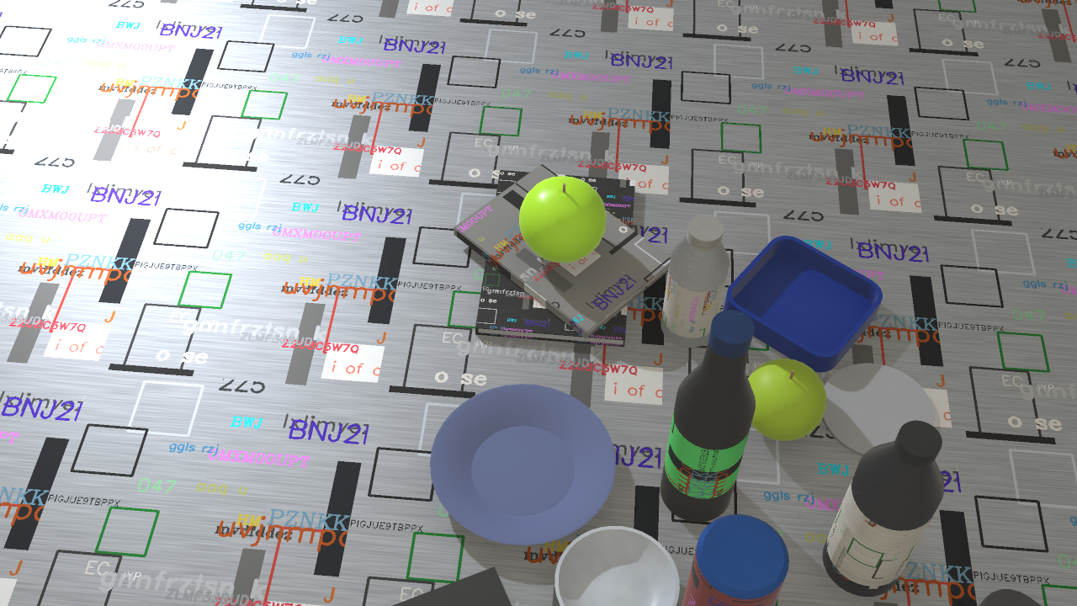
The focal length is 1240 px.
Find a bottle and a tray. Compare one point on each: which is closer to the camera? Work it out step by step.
Bottle: pixel (710, 424), depth ≈ 92.0 cm
Tray: pixel (804, 302), depth ≈ 117.3 cm
Compare the depths: 92.0 < 117.3
Closer to the camera: bottle
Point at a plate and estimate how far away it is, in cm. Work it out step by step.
Pixel: (522, 465)
Opposite edges: (430, 464), (615, 464)
Apparent size = 615 - 430 = 185 px
Actual size ≈ 15.6 cm
Depth = focal length × actual size / apparent size = 1240 × 15.6 / 185 = 104.6 cm
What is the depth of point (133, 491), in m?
1.04
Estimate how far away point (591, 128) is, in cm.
131.8
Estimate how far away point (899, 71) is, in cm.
137.9
